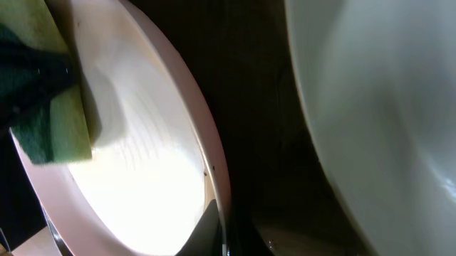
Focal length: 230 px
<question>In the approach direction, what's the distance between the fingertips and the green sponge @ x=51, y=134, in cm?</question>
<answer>~4 centimeters.</answer>
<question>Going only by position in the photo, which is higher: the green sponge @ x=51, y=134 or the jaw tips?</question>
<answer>The green sponge @ x=51, y=134.</answer>
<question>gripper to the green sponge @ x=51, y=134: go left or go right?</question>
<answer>Left.</answer>
